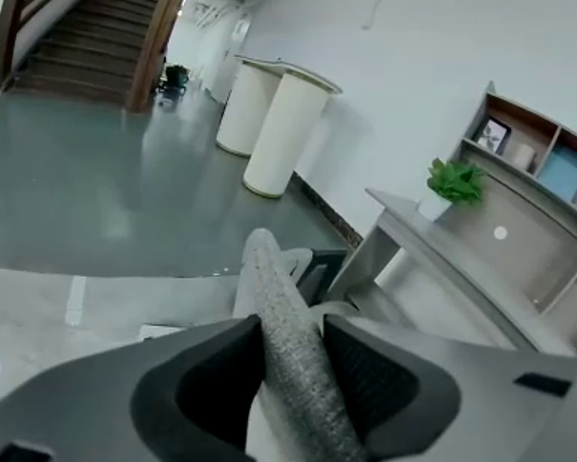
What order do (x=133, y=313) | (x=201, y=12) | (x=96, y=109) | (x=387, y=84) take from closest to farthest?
(x=133, y=313)
(x=387, y=84)
(x=96, y=109)
(x=201, y=12)

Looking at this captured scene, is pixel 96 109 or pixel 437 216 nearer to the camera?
pixel 437 216

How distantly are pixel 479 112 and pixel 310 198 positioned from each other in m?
1.163

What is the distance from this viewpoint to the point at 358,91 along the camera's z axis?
126.6 cm

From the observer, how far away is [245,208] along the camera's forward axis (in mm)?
1169

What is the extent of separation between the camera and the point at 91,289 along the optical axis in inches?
21.84

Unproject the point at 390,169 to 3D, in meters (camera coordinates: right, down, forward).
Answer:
(0.554, -0.323, 1.120)

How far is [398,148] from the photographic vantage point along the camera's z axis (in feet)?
3.523

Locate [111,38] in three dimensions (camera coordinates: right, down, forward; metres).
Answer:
(-1.980, -2.061, 1.552)

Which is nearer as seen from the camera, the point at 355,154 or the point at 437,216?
the point at 437,216

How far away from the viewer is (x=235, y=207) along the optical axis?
1.142 meters

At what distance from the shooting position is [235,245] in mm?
900

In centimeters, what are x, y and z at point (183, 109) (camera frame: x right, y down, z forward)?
(-130.4, -146.2, 237.0)

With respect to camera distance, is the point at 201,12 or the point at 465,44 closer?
the point at 465,44

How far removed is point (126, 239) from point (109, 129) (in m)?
1.116

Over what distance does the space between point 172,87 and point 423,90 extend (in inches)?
162.41

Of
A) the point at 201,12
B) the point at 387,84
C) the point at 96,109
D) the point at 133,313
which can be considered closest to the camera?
the point at 133,313

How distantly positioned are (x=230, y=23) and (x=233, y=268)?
567.1cm

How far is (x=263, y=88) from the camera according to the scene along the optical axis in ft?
4.903

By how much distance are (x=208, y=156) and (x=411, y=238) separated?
143.0cm

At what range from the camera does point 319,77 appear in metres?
0.962

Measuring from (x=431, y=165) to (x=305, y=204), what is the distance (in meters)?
0.837

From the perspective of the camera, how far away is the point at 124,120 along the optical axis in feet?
4.642
